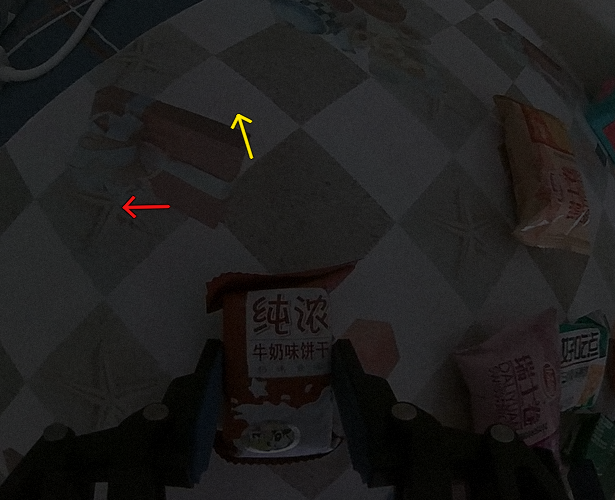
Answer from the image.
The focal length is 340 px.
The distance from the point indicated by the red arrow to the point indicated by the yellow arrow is 7.1 centimeters.
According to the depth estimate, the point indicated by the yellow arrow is 15.8 centimeters from the camera.
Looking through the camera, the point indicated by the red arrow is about 13.8 centimeters away.
